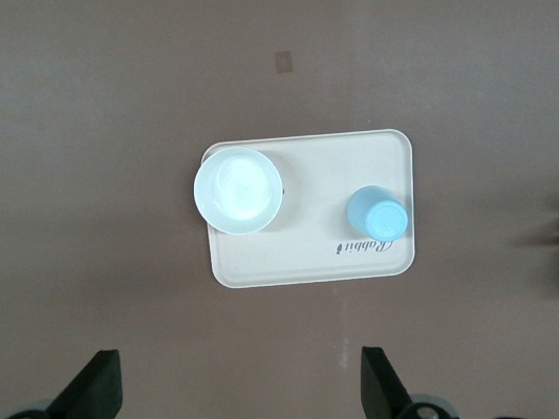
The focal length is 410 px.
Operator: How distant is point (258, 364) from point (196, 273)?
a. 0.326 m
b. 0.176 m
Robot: b
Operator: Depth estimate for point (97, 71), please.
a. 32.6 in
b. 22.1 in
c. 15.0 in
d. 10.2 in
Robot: b
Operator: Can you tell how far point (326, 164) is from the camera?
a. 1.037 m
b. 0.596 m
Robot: b
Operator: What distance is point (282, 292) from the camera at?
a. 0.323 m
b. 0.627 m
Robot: b
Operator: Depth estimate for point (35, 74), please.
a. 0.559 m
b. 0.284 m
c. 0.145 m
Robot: a
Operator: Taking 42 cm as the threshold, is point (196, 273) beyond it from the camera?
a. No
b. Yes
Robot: b
